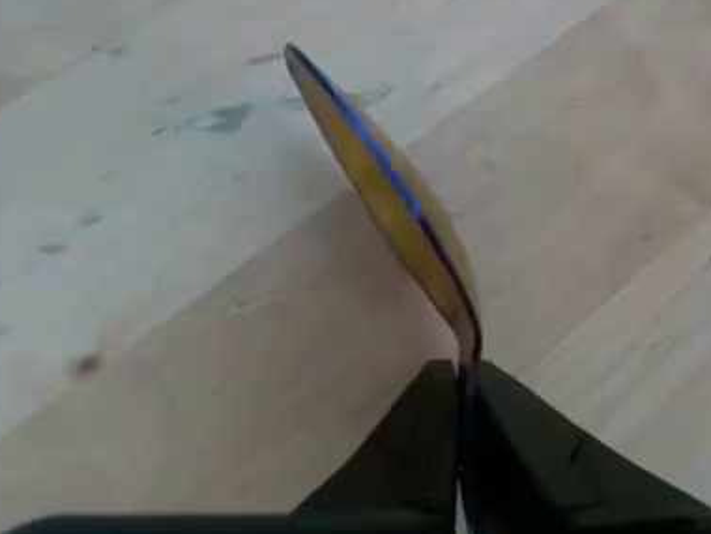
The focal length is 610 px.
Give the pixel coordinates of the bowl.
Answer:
[463,340]

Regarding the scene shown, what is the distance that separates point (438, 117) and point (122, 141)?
53 mm

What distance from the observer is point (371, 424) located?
0.10m

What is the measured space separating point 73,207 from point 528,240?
7.6cm

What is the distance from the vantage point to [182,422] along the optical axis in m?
0.10

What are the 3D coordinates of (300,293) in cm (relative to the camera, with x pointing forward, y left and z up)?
(10.2, 0.9, -0.4)

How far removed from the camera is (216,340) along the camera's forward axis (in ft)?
0.33

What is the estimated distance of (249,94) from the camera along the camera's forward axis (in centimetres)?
10.4

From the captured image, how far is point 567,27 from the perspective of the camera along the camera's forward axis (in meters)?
0.11

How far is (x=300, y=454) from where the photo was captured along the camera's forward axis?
0.327 ft

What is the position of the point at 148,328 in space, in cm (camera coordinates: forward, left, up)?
(9.9, 3.3, -1.0)

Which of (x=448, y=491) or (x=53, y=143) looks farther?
(x=53, y=143)

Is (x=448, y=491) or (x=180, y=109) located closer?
(x=448, y=491)

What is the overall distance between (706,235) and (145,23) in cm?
10.6

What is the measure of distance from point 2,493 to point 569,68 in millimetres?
118

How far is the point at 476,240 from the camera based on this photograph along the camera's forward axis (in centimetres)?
10.5

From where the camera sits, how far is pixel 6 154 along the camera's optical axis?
3.92 inches
